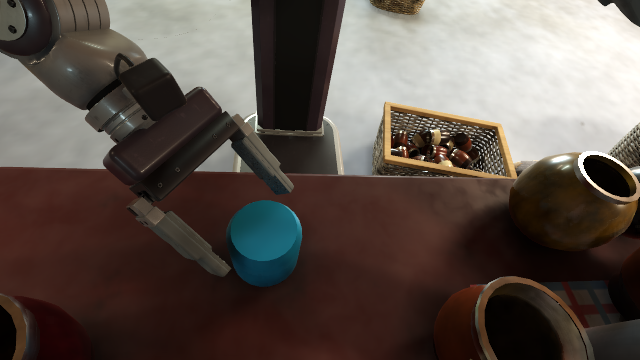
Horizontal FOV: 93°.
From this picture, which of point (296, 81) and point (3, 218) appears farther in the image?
point (296, 81)

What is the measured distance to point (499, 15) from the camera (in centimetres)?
252.3

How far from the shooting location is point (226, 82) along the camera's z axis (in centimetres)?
164.2

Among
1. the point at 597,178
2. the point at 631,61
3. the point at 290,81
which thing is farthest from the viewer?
the point at 631,61

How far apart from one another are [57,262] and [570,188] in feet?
1.817

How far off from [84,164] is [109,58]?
1.338m

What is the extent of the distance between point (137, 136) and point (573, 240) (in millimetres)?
451

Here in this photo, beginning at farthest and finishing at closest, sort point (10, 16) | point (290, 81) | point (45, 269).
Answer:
point (290, 81), point (45, 269), point (10, 16)

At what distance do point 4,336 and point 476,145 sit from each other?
1.625m

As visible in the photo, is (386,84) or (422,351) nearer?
(422,351)

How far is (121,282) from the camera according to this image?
314 mm

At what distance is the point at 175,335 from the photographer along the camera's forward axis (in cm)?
29.4

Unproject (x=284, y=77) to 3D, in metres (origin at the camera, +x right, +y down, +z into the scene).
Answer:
(-0.112, -0.322, 0.953)

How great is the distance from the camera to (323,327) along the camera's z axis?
31.5 centimetres

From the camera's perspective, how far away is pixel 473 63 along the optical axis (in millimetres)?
2067

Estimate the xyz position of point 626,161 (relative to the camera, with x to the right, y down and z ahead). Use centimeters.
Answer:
(144.5, -8.7, 142.8)

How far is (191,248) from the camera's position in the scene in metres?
0.249

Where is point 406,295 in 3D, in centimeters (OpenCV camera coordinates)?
(9.9, 13.2, 34.5)

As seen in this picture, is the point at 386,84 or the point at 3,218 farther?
the point at 386,84

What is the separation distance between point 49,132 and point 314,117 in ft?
3.868

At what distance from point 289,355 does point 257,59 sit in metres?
0.825

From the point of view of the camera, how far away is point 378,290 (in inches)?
13.54

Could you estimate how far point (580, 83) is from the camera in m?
2.105
